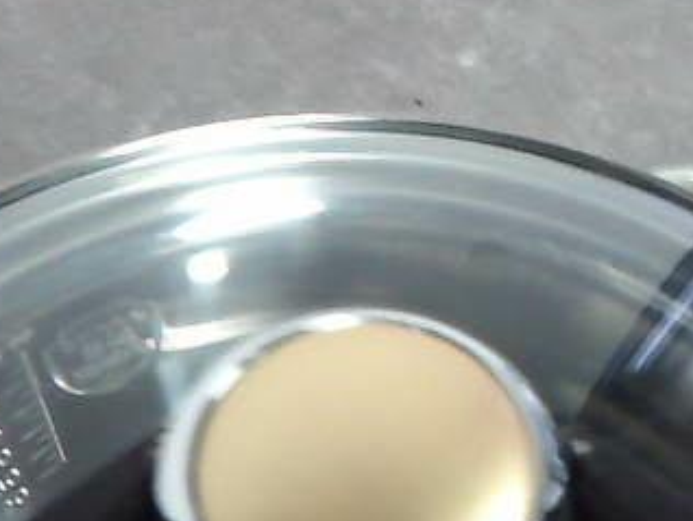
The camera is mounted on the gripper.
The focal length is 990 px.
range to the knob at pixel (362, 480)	9.9 cm.
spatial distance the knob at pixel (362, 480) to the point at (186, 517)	1.8 cm.
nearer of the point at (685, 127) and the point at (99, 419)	The point at (99, 419).
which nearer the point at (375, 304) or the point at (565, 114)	The point at (375, 304).
